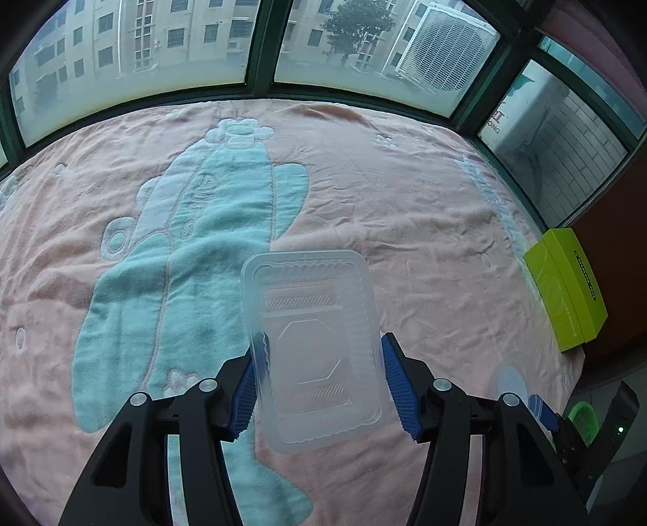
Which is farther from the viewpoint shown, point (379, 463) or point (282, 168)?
point (282, 168)

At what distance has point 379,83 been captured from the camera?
0.46 metres

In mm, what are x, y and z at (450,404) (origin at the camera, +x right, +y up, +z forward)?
(40, -40, 63)

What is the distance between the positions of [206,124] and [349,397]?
0.40 m

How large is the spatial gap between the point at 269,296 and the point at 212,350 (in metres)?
0.08

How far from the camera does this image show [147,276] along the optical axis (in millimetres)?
181

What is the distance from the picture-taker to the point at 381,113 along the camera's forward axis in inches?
18.51

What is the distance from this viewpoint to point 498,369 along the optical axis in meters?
0.23

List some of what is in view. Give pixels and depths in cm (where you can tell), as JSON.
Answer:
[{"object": "rectangular transparent tray", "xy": [313, 347]}, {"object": "pink blanket", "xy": [404, 211], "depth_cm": 30.9}, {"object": "lime-green box", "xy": [566, 283]}]

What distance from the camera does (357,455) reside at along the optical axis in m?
0.16

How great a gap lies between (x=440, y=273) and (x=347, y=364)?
7.75 inches

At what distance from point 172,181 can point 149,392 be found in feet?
0.74

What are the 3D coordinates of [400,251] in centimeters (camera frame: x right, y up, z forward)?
(8.7, 2.7, 27.2)

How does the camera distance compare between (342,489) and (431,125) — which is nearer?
(342,489)

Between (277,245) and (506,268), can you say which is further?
(506,268)

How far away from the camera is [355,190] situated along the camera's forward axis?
0.30m

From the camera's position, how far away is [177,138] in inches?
10.83

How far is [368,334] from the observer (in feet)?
0.46
